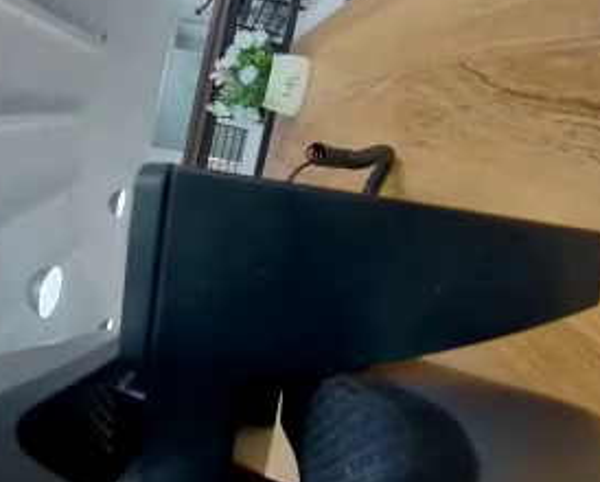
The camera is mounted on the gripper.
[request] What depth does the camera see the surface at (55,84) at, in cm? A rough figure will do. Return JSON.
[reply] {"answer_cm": 339}
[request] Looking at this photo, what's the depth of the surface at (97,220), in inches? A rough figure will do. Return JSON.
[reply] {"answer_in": 201}
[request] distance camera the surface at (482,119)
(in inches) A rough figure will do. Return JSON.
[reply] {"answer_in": 9}
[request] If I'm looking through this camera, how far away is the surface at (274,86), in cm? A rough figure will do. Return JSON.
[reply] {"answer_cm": 59}
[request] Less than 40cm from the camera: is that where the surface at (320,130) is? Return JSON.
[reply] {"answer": false}
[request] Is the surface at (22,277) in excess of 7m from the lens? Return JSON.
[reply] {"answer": false}
